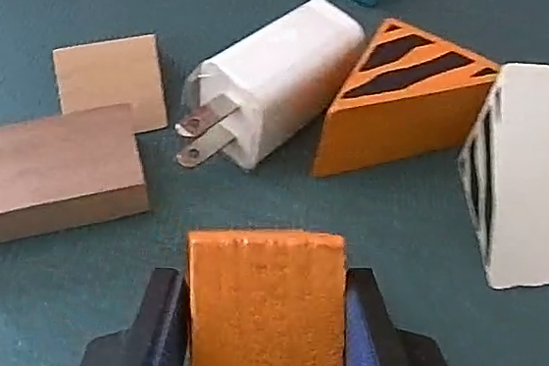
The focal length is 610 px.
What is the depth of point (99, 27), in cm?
19.6
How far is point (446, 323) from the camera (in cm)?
13.8
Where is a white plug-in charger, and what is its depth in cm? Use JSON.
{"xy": [275, 87], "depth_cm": 14.5}
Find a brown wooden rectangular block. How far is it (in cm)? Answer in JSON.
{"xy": [35, 176], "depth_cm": 14.1}
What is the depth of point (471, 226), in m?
0.16
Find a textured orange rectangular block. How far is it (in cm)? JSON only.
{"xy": [266, 338], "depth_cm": 10.7}
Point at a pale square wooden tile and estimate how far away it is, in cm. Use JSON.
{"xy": [111, 82], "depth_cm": 16.4}
